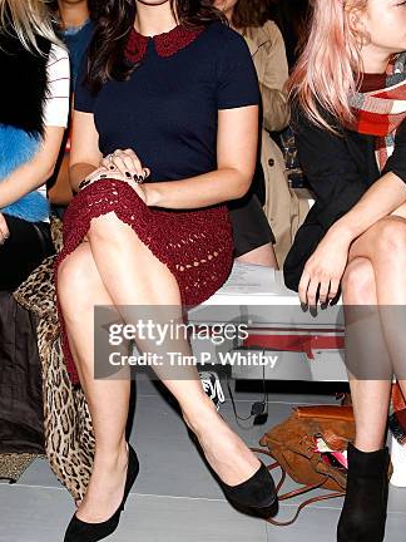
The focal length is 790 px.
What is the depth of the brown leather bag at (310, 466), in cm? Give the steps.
Endpoints: (293, 408), (293, 523)
Physical size ≈ 29.2 cm
Size in the image = 523 - 408 = 115 px
Depth = focal length · physical size / size in the image = 790 · 29.2 / 115 = 200.6 cm
